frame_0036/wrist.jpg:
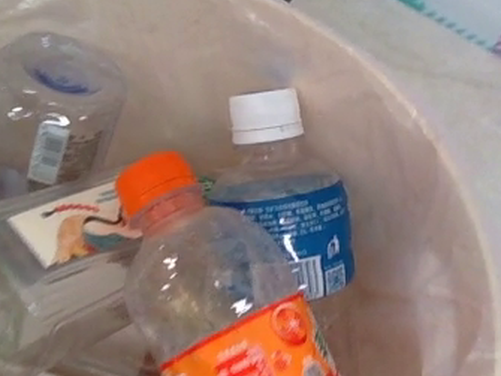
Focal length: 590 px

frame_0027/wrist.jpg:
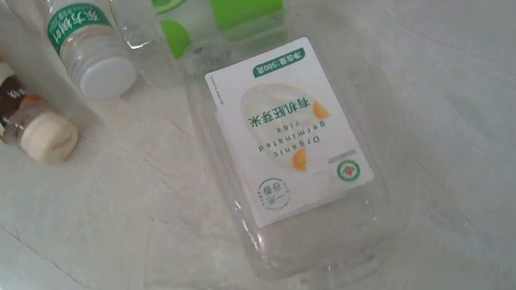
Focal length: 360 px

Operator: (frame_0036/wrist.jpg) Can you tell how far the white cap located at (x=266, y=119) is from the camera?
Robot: ~9.5 inches
